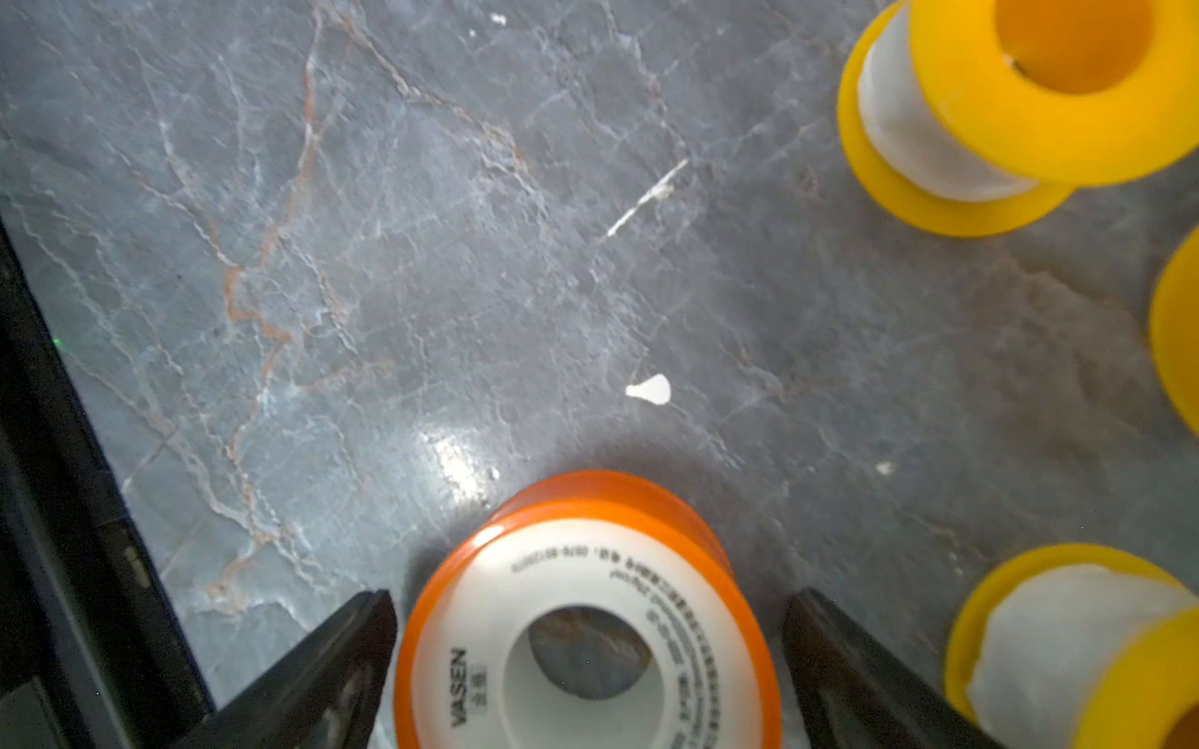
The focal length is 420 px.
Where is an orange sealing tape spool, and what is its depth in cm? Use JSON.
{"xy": [597, 542], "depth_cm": 7.9}
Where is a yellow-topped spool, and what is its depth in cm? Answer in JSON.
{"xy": [1071, 73], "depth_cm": 8.5}
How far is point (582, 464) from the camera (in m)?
0.103
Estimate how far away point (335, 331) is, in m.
0.109
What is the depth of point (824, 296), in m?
0.099
